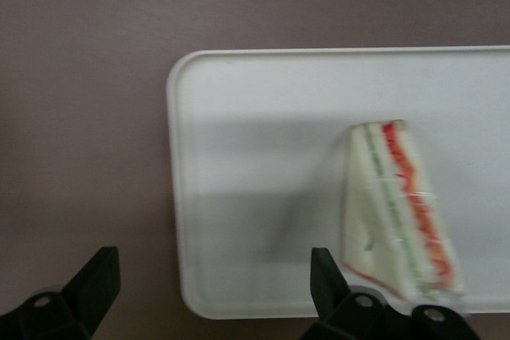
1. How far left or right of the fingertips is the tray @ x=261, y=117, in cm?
That's 3.0 centimeters to the right.
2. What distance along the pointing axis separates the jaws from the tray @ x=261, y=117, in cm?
That'd be 14.4 centimeters.
